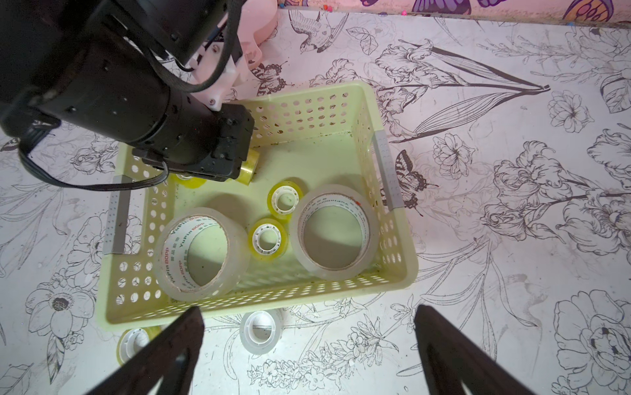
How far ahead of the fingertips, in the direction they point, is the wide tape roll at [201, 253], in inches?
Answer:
6.5
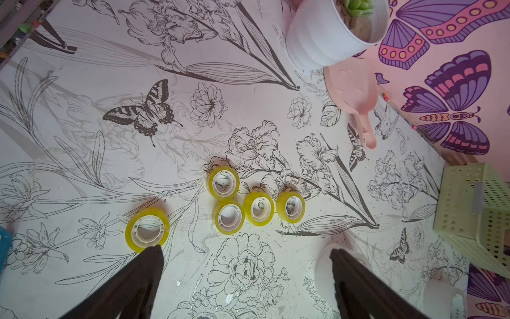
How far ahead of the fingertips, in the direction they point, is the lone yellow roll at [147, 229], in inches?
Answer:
4.0
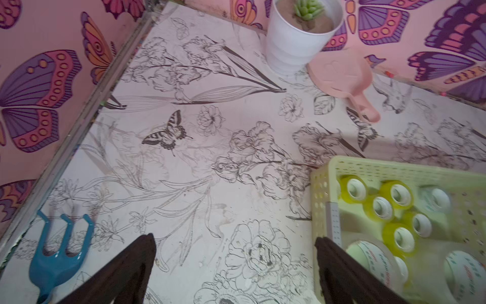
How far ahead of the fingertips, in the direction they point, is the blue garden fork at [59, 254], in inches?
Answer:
3.8
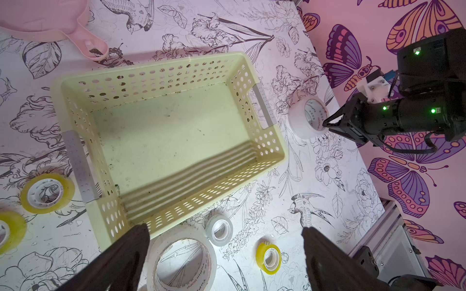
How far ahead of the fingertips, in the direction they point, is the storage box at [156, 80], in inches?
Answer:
8.7
